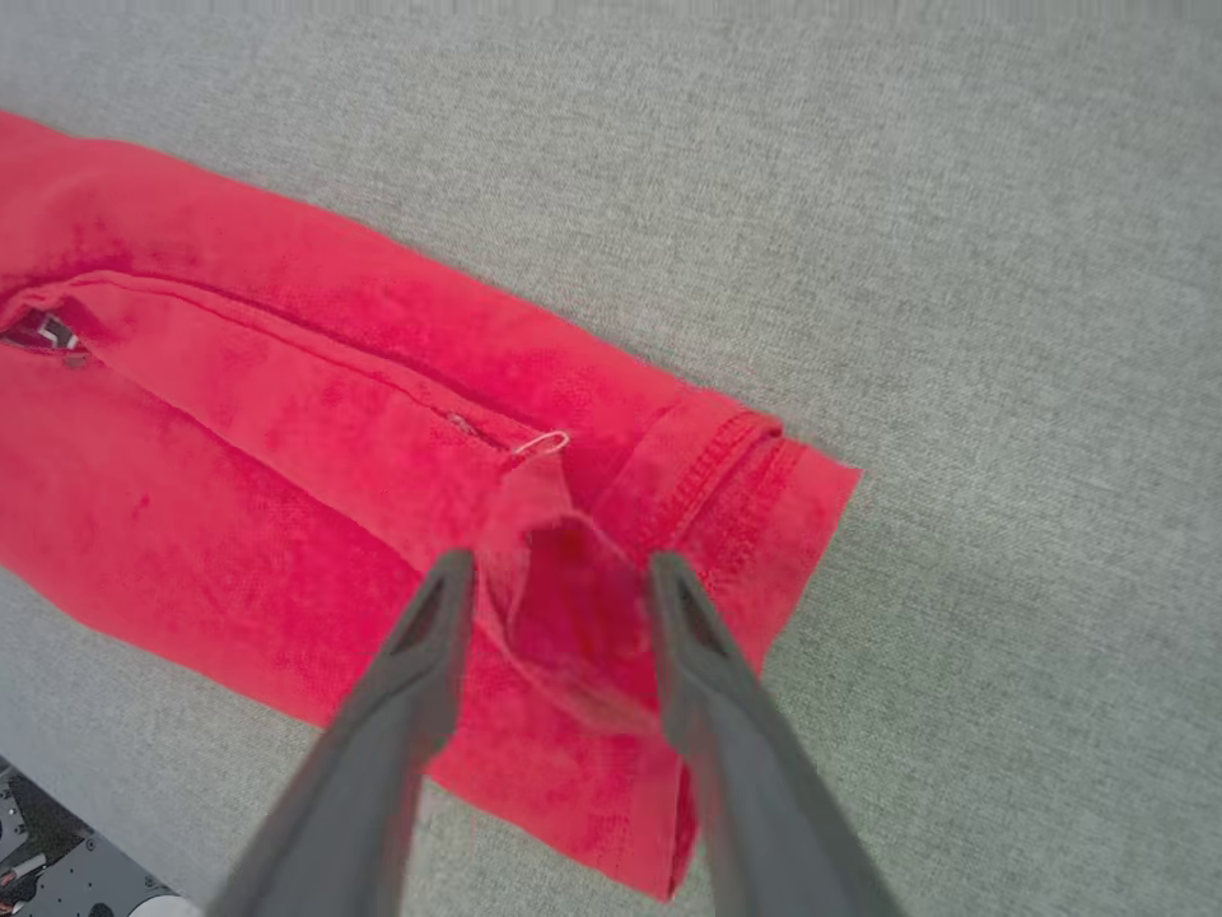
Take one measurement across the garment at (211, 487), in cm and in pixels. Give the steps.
Physical size ≈ 14.6 cm
Edges: (138, 644), (339, 218)
Size in pixels = √((339 - 138)² + (644 - 218)²) = 471 px
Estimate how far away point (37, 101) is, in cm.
23.6
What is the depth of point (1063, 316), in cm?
14.7
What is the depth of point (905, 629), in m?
0.144
